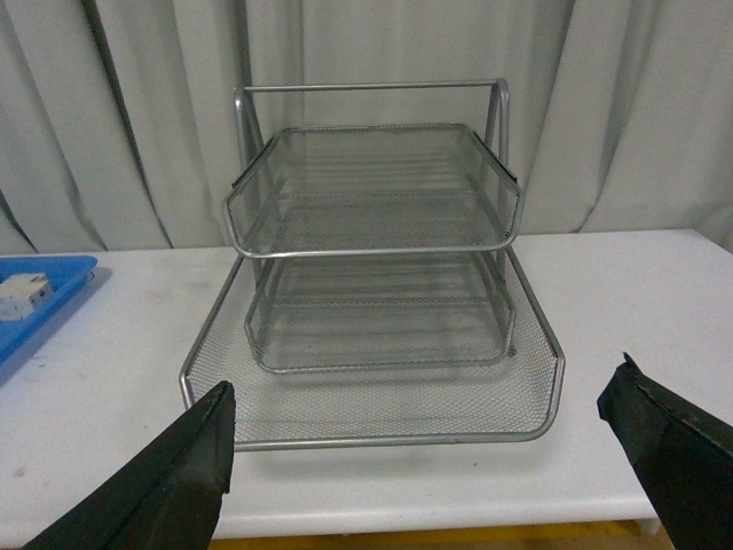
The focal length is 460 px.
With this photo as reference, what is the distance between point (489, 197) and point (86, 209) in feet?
1.987

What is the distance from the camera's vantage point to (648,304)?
0.584 metres

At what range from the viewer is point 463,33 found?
584 millimetres

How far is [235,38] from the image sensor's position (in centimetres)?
57.1

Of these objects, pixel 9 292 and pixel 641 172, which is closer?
pixel 9 292

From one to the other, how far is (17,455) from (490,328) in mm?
498

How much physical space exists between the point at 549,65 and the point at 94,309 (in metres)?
0.696

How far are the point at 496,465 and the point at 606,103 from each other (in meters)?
0.514

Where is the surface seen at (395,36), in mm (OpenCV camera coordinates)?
(37, -315, 584)

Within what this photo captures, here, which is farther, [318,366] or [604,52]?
[604,52]

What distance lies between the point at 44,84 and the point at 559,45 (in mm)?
674

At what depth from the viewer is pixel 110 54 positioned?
0.585 meters

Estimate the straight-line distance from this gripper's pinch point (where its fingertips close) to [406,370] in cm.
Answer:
39.9

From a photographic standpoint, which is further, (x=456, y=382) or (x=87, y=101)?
(x=87, y=101)

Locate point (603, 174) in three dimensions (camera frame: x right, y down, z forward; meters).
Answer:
(0.360, -0.162, 0.692)

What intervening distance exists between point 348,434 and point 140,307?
427 mm

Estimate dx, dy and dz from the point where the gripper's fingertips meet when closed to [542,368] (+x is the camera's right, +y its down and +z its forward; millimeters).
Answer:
(117, 40, 223)

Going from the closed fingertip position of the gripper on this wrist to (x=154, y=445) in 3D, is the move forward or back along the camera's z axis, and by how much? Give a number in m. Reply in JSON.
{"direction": "back", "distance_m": 0.023}

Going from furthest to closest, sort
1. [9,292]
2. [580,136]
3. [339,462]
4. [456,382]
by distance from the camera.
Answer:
1. [580,136]
2. [9,292]
3. [456,382]
4. [339,462]

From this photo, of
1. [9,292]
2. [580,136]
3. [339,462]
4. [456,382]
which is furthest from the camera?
[580,136]

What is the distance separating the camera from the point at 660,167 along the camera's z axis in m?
0.676

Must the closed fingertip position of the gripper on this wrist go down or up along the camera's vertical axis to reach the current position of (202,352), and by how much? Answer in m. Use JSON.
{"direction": "down", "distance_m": 0.030}

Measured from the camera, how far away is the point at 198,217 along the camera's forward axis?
0.708 meters

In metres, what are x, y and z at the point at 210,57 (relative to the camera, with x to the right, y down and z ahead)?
(-0.194, -0.276, 0.561)

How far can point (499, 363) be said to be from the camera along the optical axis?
49.5cm

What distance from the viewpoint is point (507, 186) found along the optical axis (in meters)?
0.430

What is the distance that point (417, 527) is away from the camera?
1.168 ft
